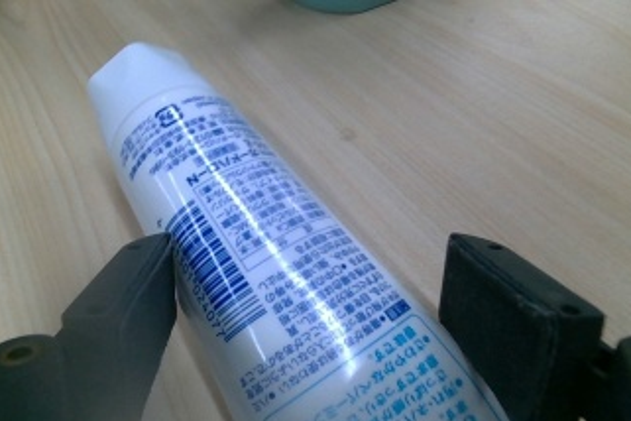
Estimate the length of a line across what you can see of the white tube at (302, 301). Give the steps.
Actual size ≈ 4.9 cm
Edges: (216, 384), (362, 244)
Size in pixels = sqrt((362 - 216)^2 + (384 - 244)^2) = 202 px
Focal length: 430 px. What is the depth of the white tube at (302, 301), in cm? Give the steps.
Depth = focal length * actual size / size in pixels = 430 * 4.9 / 202 = 10.4 cm
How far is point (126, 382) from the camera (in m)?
0.067
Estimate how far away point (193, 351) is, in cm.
11.6
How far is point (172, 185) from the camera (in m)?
0.110
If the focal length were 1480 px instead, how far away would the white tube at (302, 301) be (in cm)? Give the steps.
Depth = focal length * actual size / size in pixels = 1480 * 4.9 / 202 = 35.9 cm
